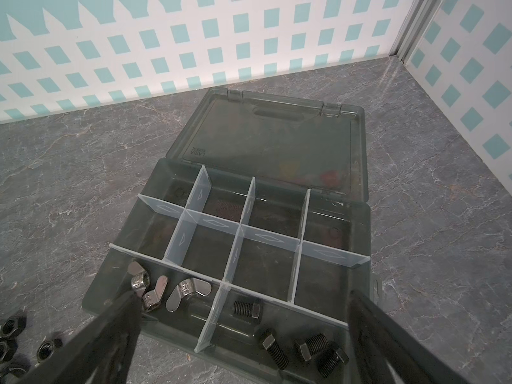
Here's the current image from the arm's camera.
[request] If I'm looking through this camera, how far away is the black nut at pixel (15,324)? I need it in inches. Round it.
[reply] Approx. 11 inches.
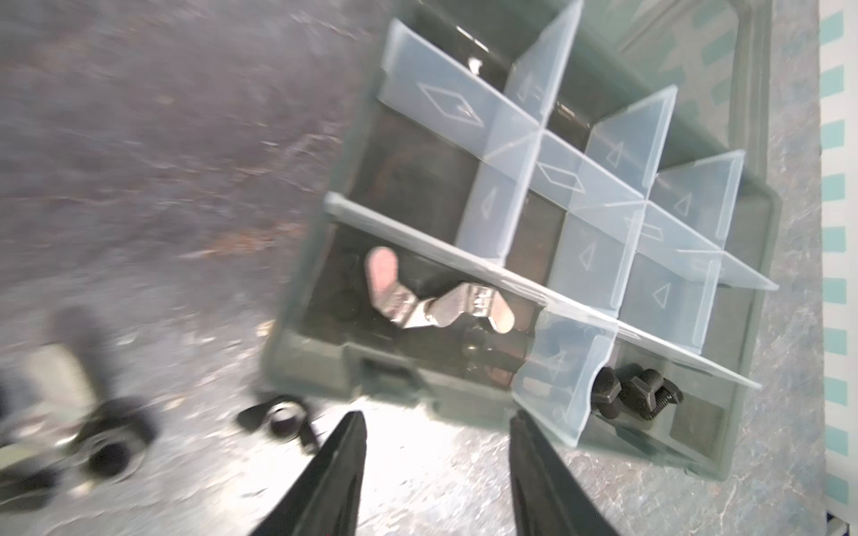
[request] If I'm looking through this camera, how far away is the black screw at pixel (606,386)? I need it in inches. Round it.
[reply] Approx. 8 inches.
